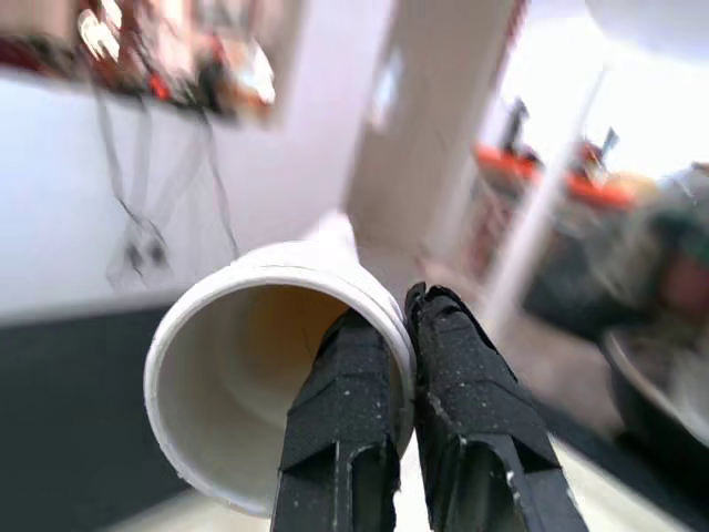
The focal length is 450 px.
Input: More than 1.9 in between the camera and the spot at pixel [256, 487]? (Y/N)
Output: Y.
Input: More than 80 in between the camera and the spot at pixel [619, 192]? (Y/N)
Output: N.
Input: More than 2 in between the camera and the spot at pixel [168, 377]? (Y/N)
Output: Y.
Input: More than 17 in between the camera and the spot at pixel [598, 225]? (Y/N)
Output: Y.
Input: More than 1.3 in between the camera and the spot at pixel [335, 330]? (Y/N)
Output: Y.
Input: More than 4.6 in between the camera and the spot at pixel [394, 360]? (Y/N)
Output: N.
